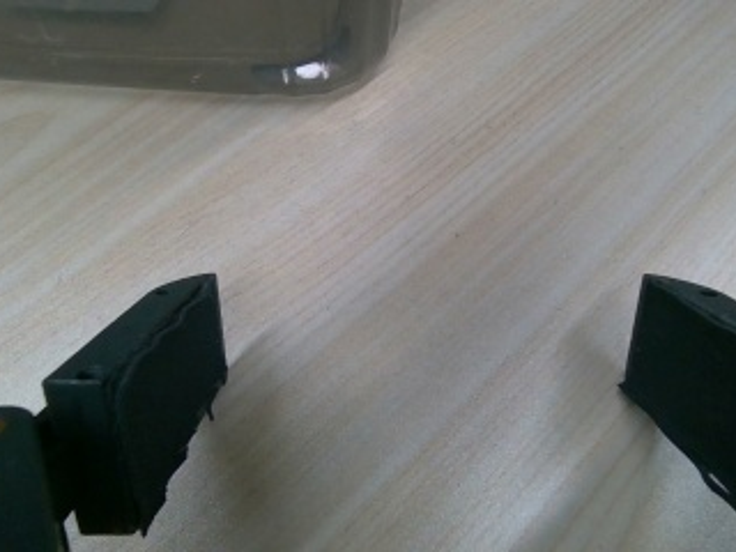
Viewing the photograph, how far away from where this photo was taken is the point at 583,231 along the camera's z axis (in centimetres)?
11.7

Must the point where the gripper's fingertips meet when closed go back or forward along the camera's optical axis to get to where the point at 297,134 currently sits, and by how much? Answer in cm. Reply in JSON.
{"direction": "forward", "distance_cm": 2.1}

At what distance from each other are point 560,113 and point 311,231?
7.5 centimetres

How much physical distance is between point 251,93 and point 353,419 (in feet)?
0.312

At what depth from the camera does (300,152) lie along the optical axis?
131 mm

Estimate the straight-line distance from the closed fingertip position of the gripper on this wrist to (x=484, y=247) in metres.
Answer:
0.020

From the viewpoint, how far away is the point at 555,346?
0.343 ft

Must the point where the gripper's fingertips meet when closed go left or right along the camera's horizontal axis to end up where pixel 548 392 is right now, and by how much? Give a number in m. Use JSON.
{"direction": "right", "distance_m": 0.024}

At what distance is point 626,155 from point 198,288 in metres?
0.110

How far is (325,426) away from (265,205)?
0.056 meters

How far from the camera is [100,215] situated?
0.124 metres

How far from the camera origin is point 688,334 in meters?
0.074

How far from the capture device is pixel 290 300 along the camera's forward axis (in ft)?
0.366

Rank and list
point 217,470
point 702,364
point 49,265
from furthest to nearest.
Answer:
point 49,265 > point 217,470 > point 702,364

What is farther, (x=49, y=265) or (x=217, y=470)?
(x=49, y=265)

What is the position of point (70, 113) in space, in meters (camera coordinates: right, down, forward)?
(-0.083, -0.045, 0.140)

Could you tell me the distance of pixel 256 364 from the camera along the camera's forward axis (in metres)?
0.105

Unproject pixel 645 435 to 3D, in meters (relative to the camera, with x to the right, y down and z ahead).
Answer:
(0.054, 0.031, 0.096)

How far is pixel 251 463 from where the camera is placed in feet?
0.316

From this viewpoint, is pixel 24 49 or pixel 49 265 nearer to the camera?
pixel 49 265

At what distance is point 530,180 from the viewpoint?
124 mm

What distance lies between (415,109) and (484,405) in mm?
82

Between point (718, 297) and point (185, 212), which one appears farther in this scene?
point (185, 212)

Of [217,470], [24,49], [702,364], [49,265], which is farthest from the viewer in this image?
[24,49]

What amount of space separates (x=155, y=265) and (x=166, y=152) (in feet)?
0.111

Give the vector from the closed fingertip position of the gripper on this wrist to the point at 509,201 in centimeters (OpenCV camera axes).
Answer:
(2.2, -2.6, 0.8)

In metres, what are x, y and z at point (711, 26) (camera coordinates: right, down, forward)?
(0.105, -0.077, 0.149)
